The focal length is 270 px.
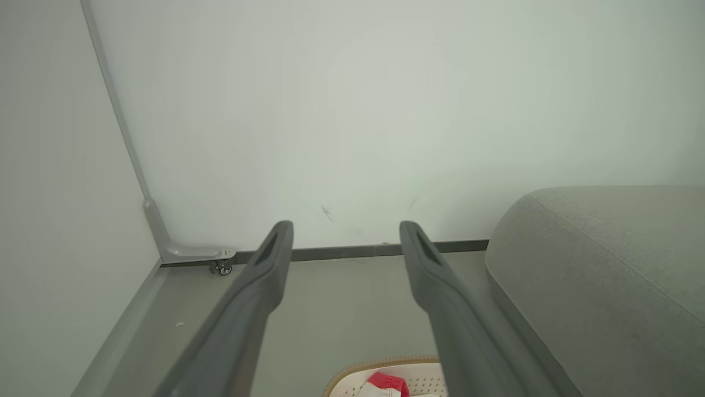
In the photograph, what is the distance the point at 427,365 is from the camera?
1.467 feet

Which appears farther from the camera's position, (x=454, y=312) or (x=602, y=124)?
(x=602, y=124)

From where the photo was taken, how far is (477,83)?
2.223 feet

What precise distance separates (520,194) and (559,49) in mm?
418

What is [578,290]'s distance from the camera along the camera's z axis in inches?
17.67

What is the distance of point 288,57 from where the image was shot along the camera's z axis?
61.1 cm

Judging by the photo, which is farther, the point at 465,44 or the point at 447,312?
the point at 465,44

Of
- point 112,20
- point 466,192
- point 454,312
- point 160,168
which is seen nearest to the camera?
point 454,312

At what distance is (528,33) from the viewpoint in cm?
62.7

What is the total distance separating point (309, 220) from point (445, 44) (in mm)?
589

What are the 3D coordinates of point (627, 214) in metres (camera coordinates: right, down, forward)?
(0.507, 0.006, 0.468)

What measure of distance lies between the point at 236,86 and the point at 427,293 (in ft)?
2.306

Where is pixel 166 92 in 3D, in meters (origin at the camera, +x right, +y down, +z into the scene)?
(-0.442, -0.282, 0.616)

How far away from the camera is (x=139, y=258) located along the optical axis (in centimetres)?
64.8

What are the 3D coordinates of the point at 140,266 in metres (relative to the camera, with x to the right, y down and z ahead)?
(-0.530, 0.137, 0.650)

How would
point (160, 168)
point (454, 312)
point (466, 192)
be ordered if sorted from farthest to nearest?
point (466, 192) → point (160, 168) → point (454, 312)

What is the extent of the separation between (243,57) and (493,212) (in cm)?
85.5

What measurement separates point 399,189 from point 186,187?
1.979ft

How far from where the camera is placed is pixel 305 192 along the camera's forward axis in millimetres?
777

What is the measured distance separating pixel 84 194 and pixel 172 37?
38.2 centimetres

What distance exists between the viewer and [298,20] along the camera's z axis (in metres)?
0.578

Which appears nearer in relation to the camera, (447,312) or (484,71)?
(447,312)

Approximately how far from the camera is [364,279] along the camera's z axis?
2.712 ft
